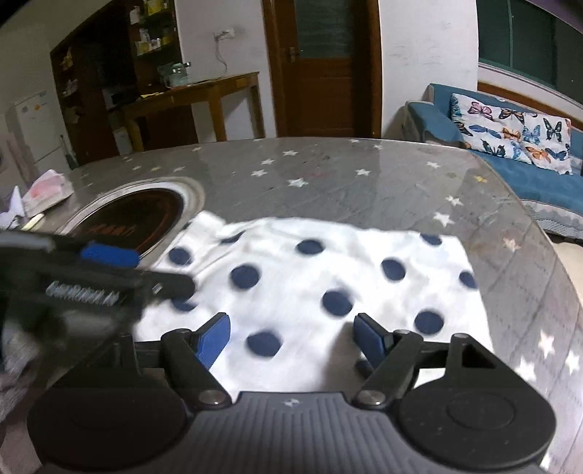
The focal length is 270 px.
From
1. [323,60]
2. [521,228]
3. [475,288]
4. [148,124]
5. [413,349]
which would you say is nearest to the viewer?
[413,349]

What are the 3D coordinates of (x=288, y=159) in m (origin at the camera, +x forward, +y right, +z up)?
(0.437, -0.006, 0.157)

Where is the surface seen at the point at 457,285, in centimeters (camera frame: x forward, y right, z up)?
(17.0, 12.1, -2.4)

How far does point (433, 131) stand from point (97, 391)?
1.407 metres

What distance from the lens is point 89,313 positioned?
0.095 meters

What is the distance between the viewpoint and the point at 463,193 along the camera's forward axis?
0.317 meters

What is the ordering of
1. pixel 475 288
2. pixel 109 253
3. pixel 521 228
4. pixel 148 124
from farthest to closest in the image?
pixel 148 124 > pixel 521 228 > pixel 109 253 > pixel 475 288

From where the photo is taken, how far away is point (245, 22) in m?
1.527

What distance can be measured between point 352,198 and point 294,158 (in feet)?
0.556

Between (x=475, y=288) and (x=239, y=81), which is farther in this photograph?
(x=239, y=81)

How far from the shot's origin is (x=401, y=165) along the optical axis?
1.294ft

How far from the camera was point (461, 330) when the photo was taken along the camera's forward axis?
0.472 ft

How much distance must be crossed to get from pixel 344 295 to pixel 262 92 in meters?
2.242

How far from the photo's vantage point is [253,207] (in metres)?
0.325

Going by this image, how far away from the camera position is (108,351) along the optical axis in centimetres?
6.7

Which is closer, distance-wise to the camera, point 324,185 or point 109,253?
point 109,253

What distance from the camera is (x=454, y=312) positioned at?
0.155m

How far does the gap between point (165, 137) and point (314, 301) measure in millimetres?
2843

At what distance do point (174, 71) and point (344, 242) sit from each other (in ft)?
7.042

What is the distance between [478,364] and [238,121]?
2.461 metres

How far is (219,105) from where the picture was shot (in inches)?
54.95

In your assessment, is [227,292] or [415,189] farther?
[415,189]

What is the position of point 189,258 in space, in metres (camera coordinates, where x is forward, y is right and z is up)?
(0.190, -0.076, -0.004)
